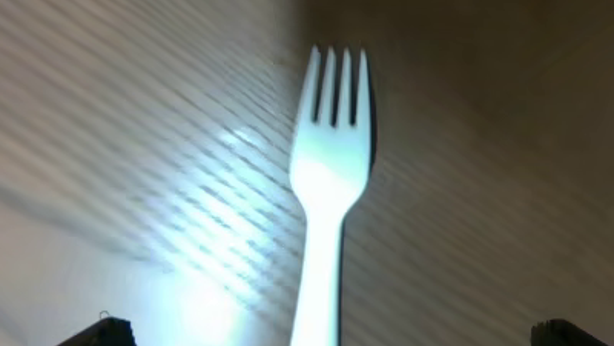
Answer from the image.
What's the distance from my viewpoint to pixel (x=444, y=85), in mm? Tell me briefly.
In camera coordinates, pixel (x=444, y=85) has a depth of 161 mm.
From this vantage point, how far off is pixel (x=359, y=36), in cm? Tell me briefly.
The range from the camera to pixel (x=359, y=36) is 15.8 cm.
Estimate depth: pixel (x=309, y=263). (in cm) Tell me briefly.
The estimated depth of pixel (x=309, y=263) from the camera is 18.3 cm.
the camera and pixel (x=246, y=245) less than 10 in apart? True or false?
True
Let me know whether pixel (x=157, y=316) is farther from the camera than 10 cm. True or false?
True
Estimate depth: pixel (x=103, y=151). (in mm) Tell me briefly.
Measured from the camera, pixel (x=103, y=151) is 176 mm away.
